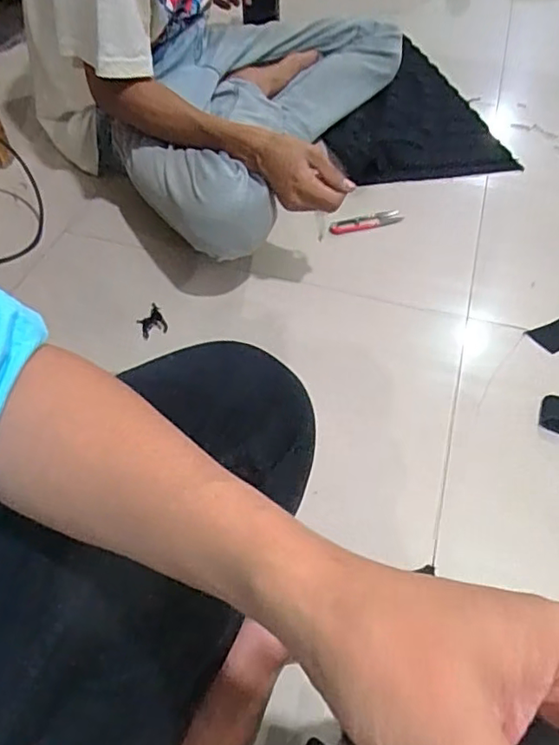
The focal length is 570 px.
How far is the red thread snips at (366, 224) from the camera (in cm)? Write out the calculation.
Endpoints: (328, 230), (402, 215)
Actual span: about 11.8 cm
Apparent span = sqrt((402 - 328)^2 + (230 - 215)^2) = 76 px
Distance from the camera = focal length * actual span / apparent span = 570 * 11.8 / 76 = 88.5 cm
